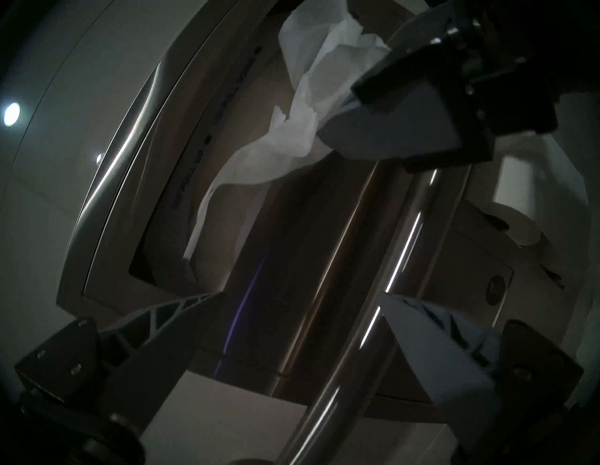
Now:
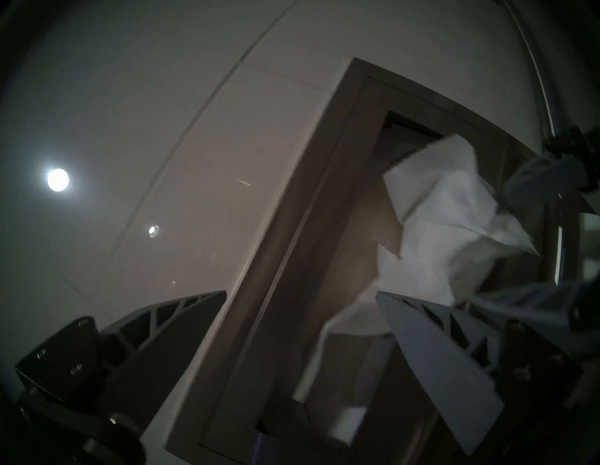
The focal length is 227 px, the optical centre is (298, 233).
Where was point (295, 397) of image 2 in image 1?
[184, 256]
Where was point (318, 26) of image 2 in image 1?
out of view
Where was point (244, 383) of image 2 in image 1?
[117, 225]
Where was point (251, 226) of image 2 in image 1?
[135, 81]
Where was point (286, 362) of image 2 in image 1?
[173, 222]
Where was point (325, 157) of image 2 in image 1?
[215, 15]
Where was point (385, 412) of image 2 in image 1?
[256, 260]
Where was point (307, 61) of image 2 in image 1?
out of view
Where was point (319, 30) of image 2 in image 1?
out of view
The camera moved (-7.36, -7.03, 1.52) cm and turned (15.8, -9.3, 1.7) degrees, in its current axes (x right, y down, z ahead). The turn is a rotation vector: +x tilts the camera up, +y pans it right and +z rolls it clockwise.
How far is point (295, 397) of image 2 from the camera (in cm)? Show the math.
Match in image 1: (184, 256)
Lens distortion: too large to triangulate
Estimated depth ≈ 20.0 cm
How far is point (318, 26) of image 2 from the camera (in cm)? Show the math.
Match in image 1: out of view, so can't triangulate
Estimated depth ≈ 26.4 cm
